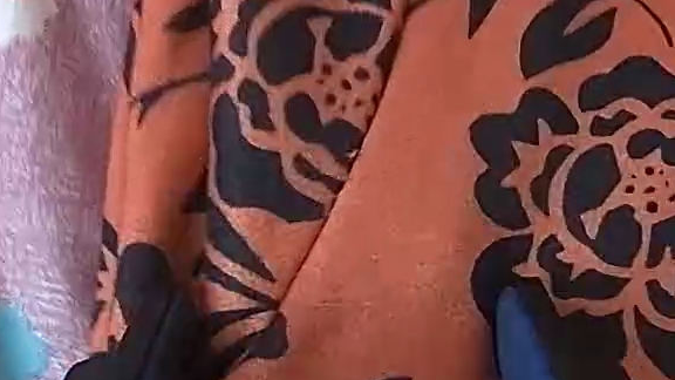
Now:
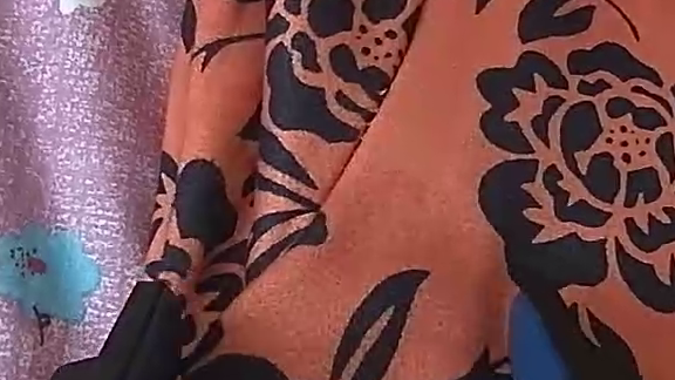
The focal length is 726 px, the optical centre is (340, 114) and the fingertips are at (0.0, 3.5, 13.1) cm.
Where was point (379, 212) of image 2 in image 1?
[349, 310]
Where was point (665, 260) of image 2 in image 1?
out of view
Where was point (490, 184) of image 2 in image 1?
[482, 266]
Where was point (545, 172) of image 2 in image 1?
[541, 248]
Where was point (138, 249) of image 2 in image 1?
[86, 327]
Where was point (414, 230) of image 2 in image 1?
[391, 328]
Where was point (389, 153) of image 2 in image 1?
[361, 232]
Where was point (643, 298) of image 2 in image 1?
[671, 374]
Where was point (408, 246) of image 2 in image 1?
[384, 349]
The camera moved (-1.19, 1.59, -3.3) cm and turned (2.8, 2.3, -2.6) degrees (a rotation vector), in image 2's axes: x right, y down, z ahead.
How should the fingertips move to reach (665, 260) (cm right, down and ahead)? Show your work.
In image 1: out of view, so can't triangulate
Depth ~ 16.1 cm
Right of the camera ~ 7.9 cm
Down from the camera ~ 3.6 cm
Offset = (right, down, depth) - fingertips = (7.9, 3.6, 16.1) - (0.0, 3.5, 13.1) = (7.9, 0.1, 3.0) cm
Is that point where the fingertips would close? no
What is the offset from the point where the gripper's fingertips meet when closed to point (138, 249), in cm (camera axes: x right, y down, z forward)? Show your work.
In image 1: (86, 327)
Lens distortion: noticeable, but triangulation still works here
Without the rotation = (86, 327) rotated by (-2.8, -2.3, 2.6) degrees = (38, 357)
Parallax in y = 357 - 249 = 108 px
Pixels from centre = 357 - 114 = 243 px
Depth = (focal length * move down - pixels from centre * move ahead) / parallax = (726 * 1.59 - 243 * (-3.3)) / 108 = (1154.34 - (-801.9)) / 108 = 1956.24 / 108 = 18.1 cm
Right of the camera ~ -5.2 cm
Down from the camera ~ 3.5 cm
Offset = (right, down, depth) - fingertips = (-5.2, 3.5, 18.1) - (0.0, 3.5, 13.1) = (-5.2, 0.0, 5.0) cm
Is that point where the fingertips would close? no
